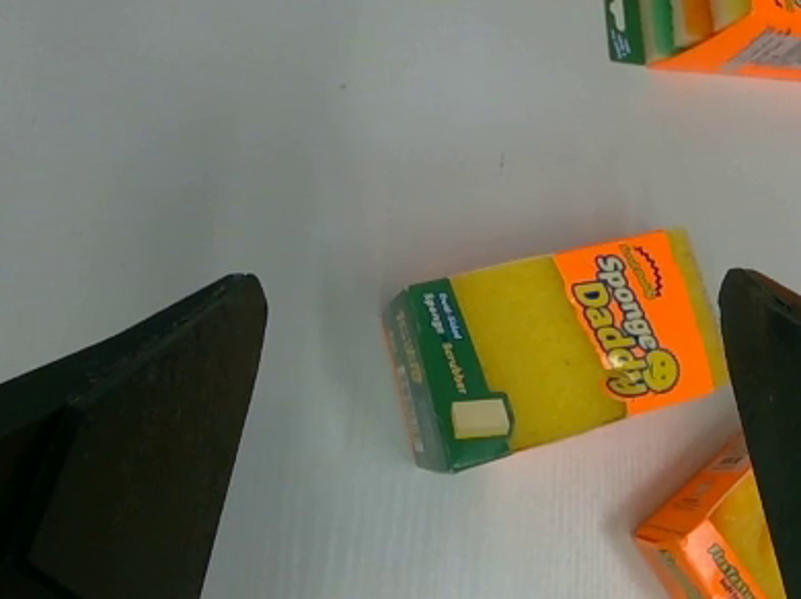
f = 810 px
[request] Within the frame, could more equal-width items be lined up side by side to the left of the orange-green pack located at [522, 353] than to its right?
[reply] Yes
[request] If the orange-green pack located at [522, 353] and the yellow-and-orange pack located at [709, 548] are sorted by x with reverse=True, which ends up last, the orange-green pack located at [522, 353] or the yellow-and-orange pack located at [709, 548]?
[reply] The orange-green pack
